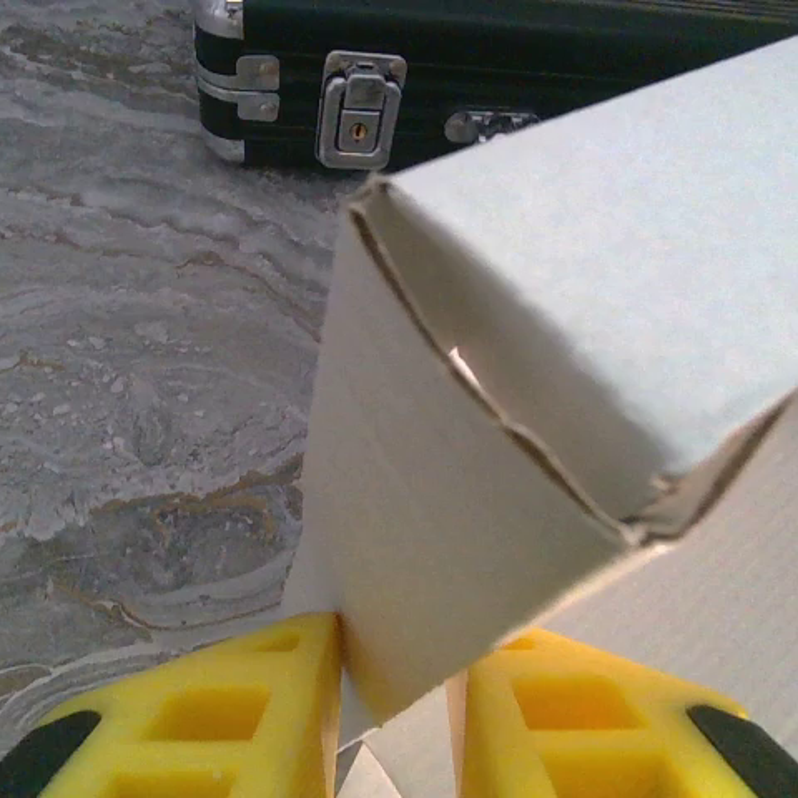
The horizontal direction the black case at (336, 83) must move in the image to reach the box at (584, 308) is right.
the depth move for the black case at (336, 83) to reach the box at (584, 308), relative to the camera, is closer
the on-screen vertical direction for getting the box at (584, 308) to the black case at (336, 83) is up
